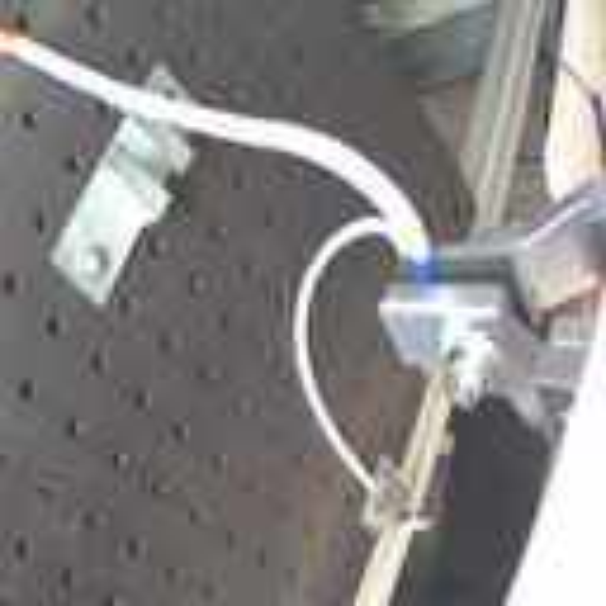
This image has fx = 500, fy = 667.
Q1. Ranking point column 499, row 187 and point column 177, row 130 by distance from the camera, which comes out farther?
A1. Given point column 499, row 187 and point column 177, row 130, the farther one from the lens is point column 499, row 187.

Q2. camera to point column 480, row 205 distance pls
A2. The estimated depth of point column 480, row 205 from the camera is 41.0 centimetres.

Q3. From this vantage point, how far off is point column 215, row 92?
A3. Relative to the camera, point column 215, row 92 sits at a depth of 25.9 centimetres.

Q4. I'd like to know how much farther point column 357, row 196 is than point column 130, row 21 from where the camera is.
A4. The front-to-back separation from point column 130, row 21 back to point column 357, row 196 is 9.1 centimetres.

Q5. How far does the camera sit from point column 310, row 480?
A5. The z-distance from the camera to point column 310, row 480 is 30.4 centimetres.

